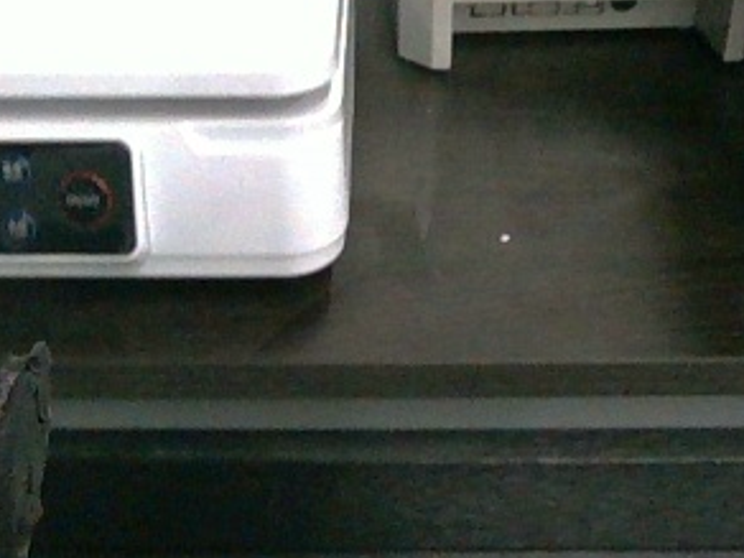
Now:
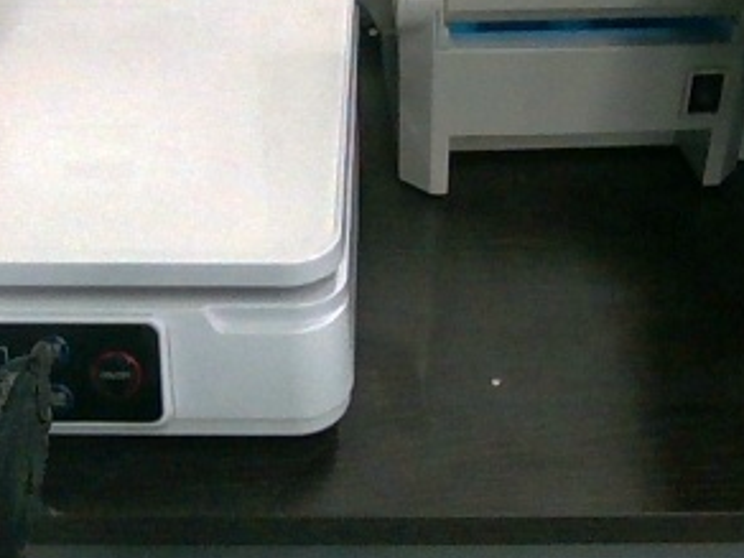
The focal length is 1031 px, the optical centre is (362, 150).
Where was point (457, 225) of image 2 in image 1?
[461, 99]
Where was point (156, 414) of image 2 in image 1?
[129, 246]
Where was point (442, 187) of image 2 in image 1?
[445, 60]
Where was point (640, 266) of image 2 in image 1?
[659, 134]
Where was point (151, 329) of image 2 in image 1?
[123, 149]
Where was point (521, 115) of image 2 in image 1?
out of view
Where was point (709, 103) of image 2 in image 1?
out of view
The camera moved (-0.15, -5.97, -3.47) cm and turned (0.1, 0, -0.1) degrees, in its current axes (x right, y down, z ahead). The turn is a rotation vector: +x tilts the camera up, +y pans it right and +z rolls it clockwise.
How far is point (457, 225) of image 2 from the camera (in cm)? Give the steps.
Match in image 1: (461, 99)
Lens distortion: small
Without the rotation = (461, 99) rotated by (-0.1, 0, 0.1) degrees = (461, 101)
Shift in y = 101 - 225 = -124 px
Pixels from centre = 101 - 150 = -49 px
Depth = (focal length * move down - pixels from centre * move ahead) / shift = (1031 * (-5.97) - (-49) * (-3.47)) / (-124) = (-6155.07 - 170.03) / (-124) = -6325.1 / (-124) = 51.0 cm
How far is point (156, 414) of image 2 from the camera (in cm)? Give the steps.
Match in image 1: (129, 246)
Lens distortion: small
Without the rotation = (129, 246) rotated by (-0.1, 0, 0.1) degrees = (129, 247)
Shift in y = 247 - 414 = -167 px
Pixels from centre = 247 - 150 = 97 px
Depth = (focal length * move down - pixels from centre * move ahead) / shift = (1031 * (-5.97) - 97 * (-3.47)) / (-167) = (-6155.07 - (-336.59)) / (-167) = -5818.48 / (-167) = 34.8 cm
